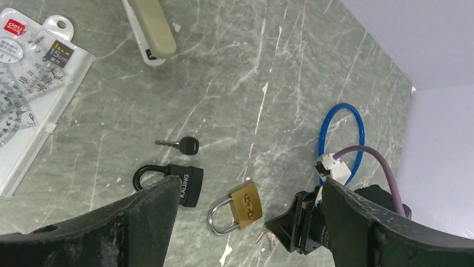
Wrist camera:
Measured against the claw, the brass padlock at pixel [244, 202] lies left.
The key at pixel [187, 144] appears at a camera distance of 15 inches.
The lateral offset of the key at pixel [187, 144] from the gripper fingertips is 4 inches left.
Measured at the fingertips, my distance to the black padlock at pixel [189, 174] is 9 inches.
